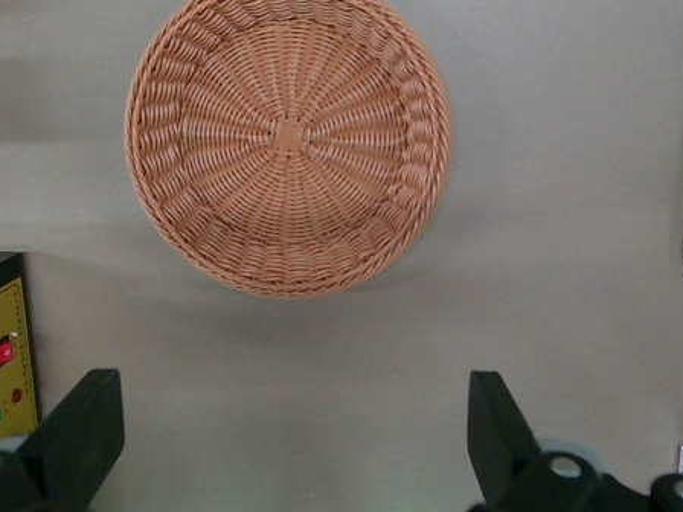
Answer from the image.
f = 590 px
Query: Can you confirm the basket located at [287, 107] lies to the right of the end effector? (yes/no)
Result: no
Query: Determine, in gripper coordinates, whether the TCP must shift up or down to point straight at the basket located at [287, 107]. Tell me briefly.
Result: The gripper should go up.
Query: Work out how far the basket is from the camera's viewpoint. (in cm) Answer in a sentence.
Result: The camera's distance to the basket comes out to 56.3 cm.
